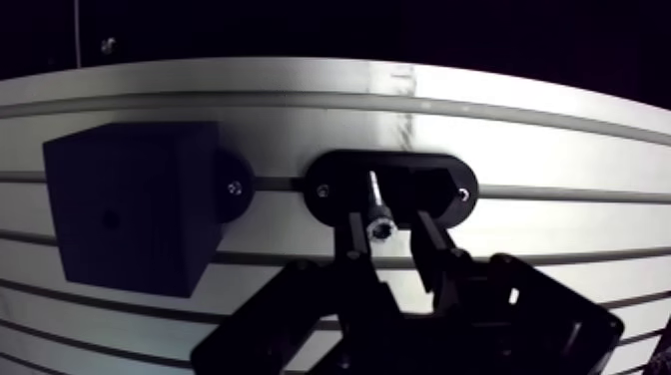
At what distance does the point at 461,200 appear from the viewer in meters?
0.215

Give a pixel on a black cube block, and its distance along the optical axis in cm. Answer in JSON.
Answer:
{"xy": [131, 215], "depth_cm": 15.6}

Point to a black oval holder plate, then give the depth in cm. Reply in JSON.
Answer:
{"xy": [444, 178], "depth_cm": 21.3}

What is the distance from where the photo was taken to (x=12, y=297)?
25.5 cm

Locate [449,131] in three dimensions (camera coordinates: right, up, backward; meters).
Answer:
(0.076, 0.036, -0.216)

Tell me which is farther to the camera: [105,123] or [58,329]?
[58,329]

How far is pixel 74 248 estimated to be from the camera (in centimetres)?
16.1

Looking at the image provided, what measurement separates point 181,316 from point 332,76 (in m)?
0.197

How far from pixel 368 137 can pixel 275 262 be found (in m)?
0.100

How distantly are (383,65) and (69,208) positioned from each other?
0.596ft

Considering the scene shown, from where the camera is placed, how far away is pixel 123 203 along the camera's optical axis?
0.154 meters

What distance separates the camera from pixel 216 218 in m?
0.215

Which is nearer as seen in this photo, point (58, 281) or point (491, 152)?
point (491, 152)

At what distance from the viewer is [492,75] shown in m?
0.206

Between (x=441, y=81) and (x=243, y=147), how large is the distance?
0.122m

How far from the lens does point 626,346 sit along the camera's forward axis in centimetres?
27.3

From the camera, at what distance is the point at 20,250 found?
0.241 metres

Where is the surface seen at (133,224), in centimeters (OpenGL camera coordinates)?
(-8.4, -1.5, -15.7)
